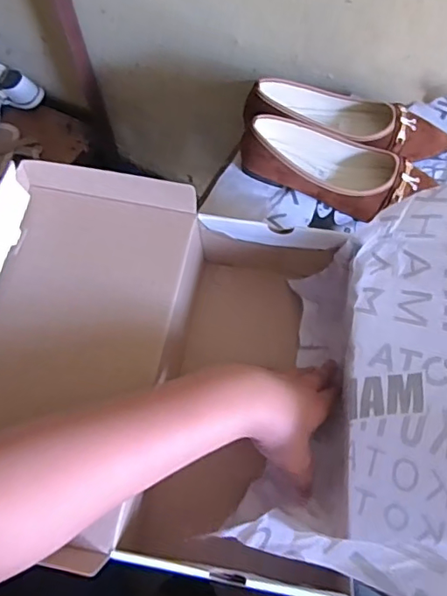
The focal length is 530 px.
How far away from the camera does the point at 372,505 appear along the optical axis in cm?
37.7

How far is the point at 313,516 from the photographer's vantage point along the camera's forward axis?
407 mm

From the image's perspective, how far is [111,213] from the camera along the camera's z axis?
48.6 centimetres

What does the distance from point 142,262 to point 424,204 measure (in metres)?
0.245

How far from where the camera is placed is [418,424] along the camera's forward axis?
373 millimetres

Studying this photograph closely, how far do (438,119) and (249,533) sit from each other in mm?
518

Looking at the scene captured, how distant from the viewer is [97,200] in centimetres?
48.5

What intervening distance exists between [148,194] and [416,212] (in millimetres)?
240

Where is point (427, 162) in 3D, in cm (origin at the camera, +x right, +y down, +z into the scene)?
(24.7, -16.5, 62.3)

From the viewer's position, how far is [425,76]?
0.597m

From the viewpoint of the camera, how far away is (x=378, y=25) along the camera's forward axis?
1.868 feet

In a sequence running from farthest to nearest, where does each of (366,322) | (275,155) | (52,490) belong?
(275,155)
(366,322)
(52,490)

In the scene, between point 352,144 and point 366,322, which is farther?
point 352,144

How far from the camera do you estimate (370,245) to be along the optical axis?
458 mm

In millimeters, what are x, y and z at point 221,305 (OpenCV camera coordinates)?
(-2, 5, 560)

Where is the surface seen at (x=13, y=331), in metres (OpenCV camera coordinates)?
(-0.171, 0.025, 0.442)

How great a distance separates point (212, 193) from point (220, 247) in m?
0.090

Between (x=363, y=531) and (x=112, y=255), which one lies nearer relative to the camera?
(x=363, y=531)

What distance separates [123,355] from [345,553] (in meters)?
0.213

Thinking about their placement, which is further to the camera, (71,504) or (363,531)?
(363,531)

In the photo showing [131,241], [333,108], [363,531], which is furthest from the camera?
[333,108]

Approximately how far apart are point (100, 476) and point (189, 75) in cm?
67.7

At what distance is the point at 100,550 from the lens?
38.0 centimetres
